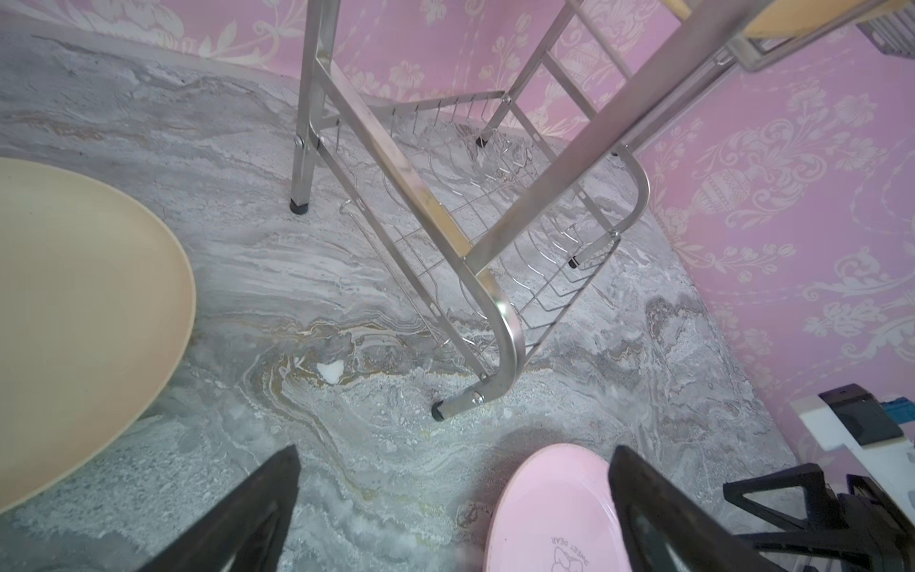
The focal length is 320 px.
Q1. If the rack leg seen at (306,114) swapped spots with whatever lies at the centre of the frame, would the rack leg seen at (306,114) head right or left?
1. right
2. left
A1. 1. right

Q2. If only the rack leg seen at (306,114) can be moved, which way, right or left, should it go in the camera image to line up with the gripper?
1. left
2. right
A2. 2. right

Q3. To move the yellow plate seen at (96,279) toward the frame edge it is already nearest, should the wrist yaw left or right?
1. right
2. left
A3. 1. right

